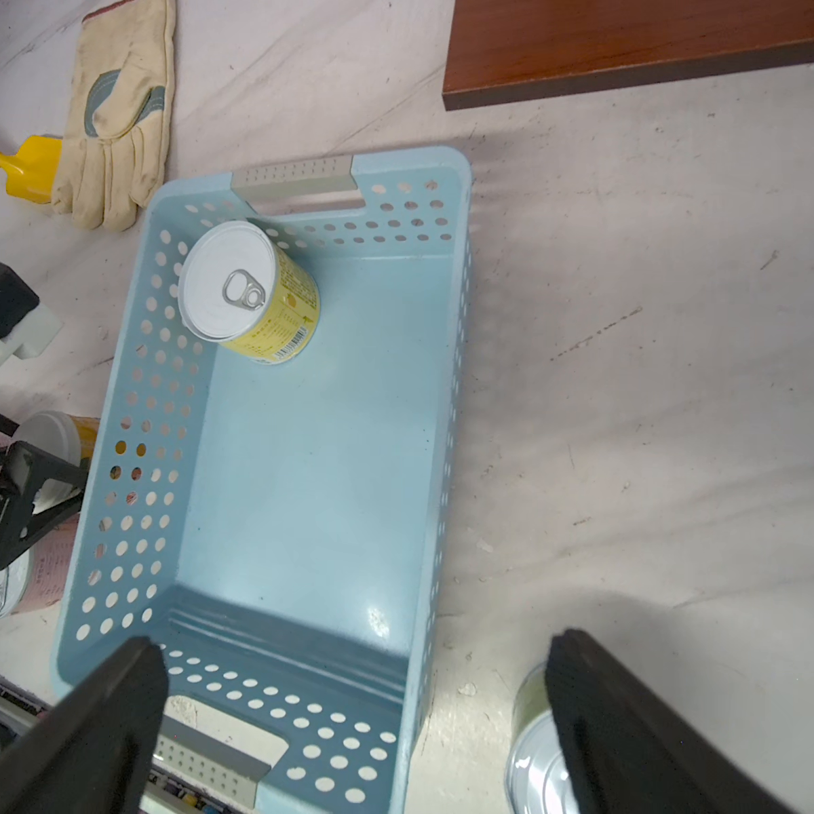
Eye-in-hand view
How far off are the gripper fingertips from the yellow can @ x=247, y=298 (m)? A rough figure will do.
=> about 0.23m
What's the forward offset of the light-blue basket @ x=257, y=547 from the fingertips along the tool axis (m)? A rough figure will do.
=> about 0.18m
Should the end effector go left or right so it's aligned with the light-blue basket @ x=257, y=547?
=> left
